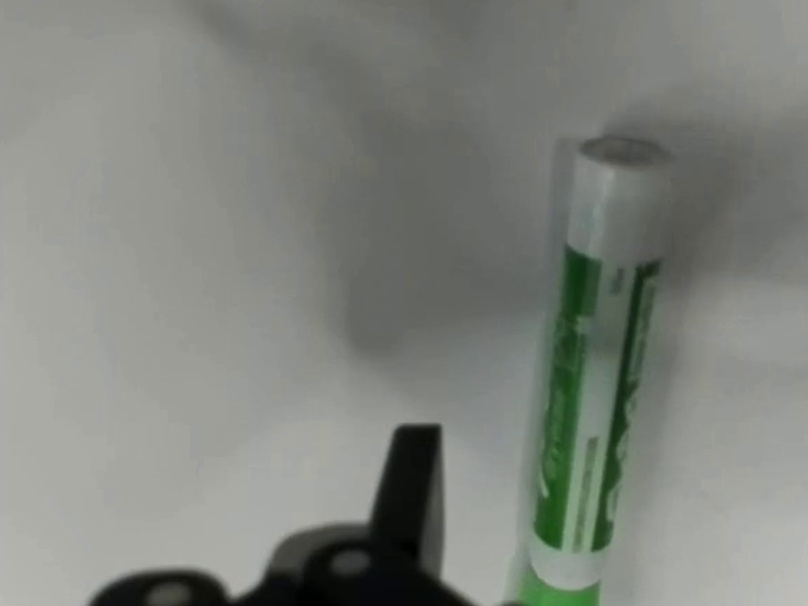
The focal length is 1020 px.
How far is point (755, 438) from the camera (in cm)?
21.4
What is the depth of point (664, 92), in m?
0.181
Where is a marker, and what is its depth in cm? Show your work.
Position in the image: (600, 385)
Endpoints: (540, 385), (637, 397)
Size in the image = √((637 - 540)² + (397 - 385)²) = 98 px
Physical size ≈ 1.8 cm
Depth = focal length × physical size / size in the image = 1020 × 1.8 / 98 = 18.7 cm
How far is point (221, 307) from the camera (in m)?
0.196
